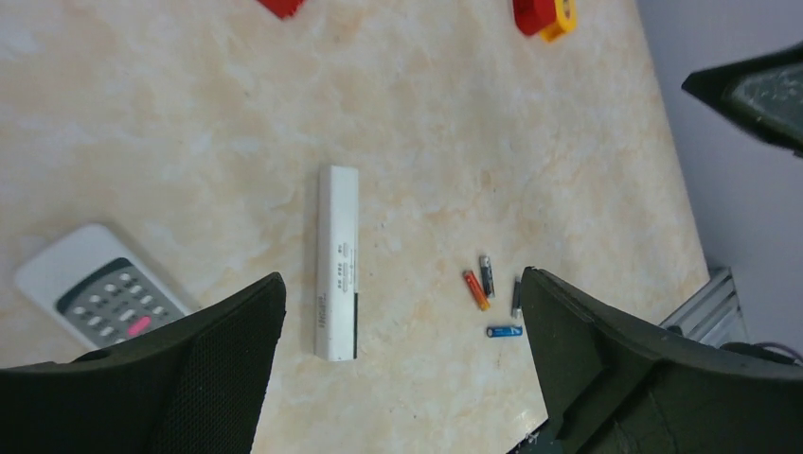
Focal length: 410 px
Figure out whether the white remote control lies left or right of the hand.
Answer:
left
How far forward along the approach axis does the dark battery @ (486, 273) sit relative to the gripper's fingertips? [centimeters] Just the number.
Answer:
15.5
Please say if the dark battery @ (486, 273) is on the left or right of the tool.
Answer:
right
Estimate how much forward motion is left before the fingertips come level with the white remote control. [centimeters] Just the number.
Answer:
5.1
